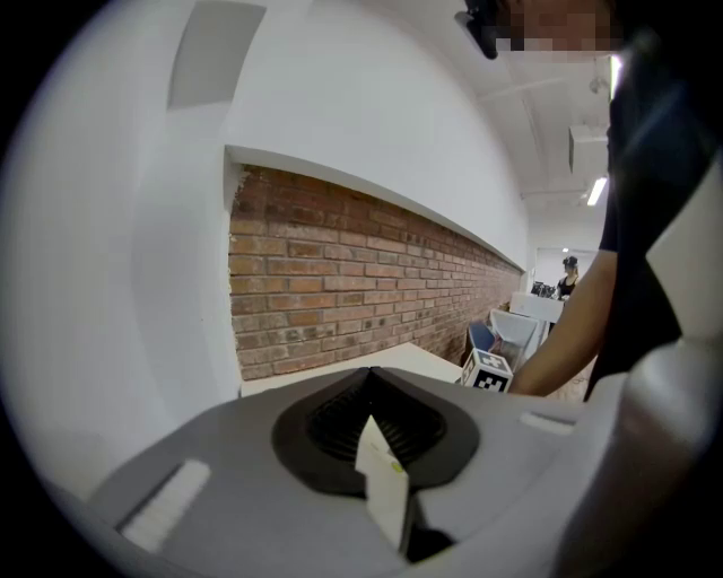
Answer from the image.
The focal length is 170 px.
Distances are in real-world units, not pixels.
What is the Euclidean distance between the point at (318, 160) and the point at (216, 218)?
29.3 cm.
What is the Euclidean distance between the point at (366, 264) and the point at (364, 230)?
13.8 cm.
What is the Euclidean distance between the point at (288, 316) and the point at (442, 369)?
65.7 cm.
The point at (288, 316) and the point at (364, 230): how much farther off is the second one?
12.0 cm.
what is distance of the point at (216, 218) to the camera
32.1 cm.
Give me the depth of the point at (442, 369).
65.9 cm.
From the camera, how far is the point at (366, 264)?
69.3 cm.
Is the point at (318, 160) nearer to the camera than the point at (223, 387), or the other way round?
The point at (223, 387).
